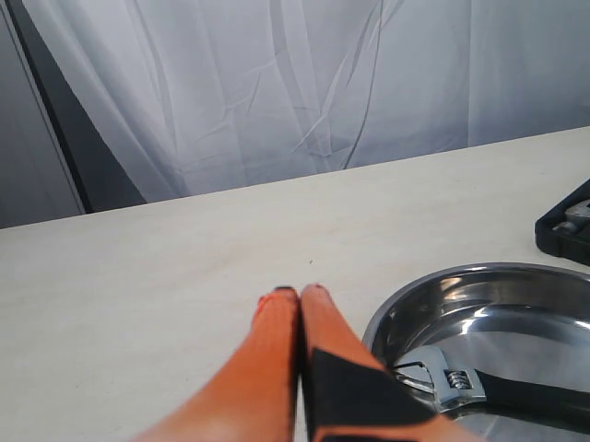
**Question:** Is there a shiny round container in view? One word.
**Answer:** Yes

**Question:** Can you tell how far the bowl near column 434, row 294 is from the camera? [millimetres]
**Answer:** 396

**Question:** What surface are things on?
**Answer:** A pale tabletop

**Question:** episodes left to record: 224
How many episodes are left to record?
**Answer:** 224 episodes

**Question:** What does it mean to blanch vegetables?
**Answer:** Boil briefly, then chill in ice water

**Question:** Along the viewing direction, how far away is the surface at column 99, row 370? [millimetres]
**Answer:** 406

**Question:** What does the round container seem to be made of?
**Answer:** Shiny metal

